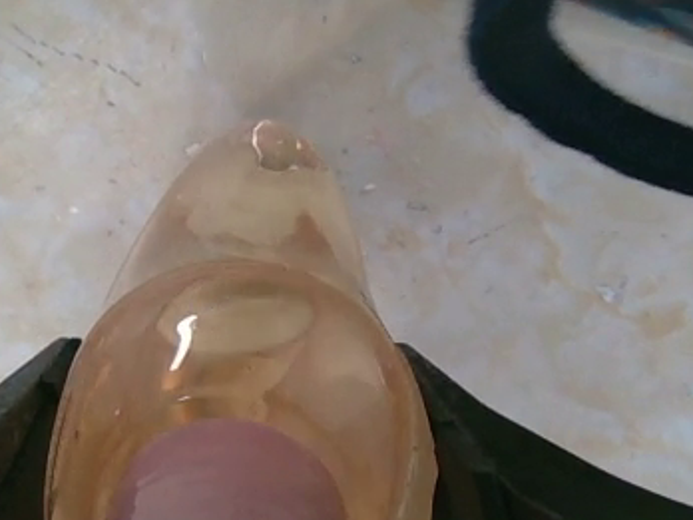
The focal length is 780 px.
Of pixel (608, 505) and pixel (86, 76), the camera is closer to pixel (608, 505).
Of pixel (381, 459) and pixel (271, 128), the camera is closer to pixel (381, 459).
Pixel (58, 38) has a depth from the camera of 10.6 in.
